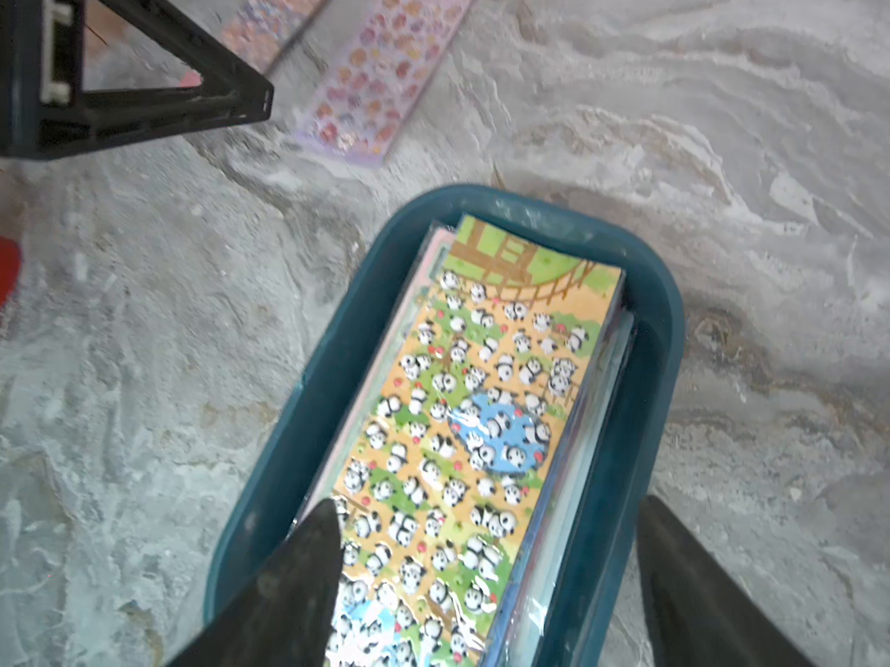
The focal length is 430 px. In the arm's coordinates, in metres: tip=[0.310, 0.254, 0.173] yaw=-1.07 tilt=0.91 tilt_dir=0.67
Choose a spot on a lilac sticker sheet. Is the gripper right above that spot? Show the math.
Lilac sticker sheet: at (389, 63)
Spot straight below the gripper: (545, 507)
Error right in the image ≈ -0.131 m
Error up in the image ≈ 0.336 m
Image right, in the arm's axes = (cos(yaw), sin(yaw)) = (cos(-1.07), sin(-1.07)) = (0.480, -0.877)
Image up, in the arm's axes = (-sin(yaw), cos(yaw)) = (0.877, 0.480)
Move = error right × image right + error up × image up = -0.131 × (0.480, -0.877) + 0.336 × (0.877, 0.480) = (0.232, 0.276) m
Target = tip + move = (0.310, 0.254) + (0.232, 0.276) = (0.542, 0.530) m
Length of the move = √(0.232² + 0.276²) = 0.361 m
Lined up (within 0.02 m)? 0.361 ≥ 0.02, so no
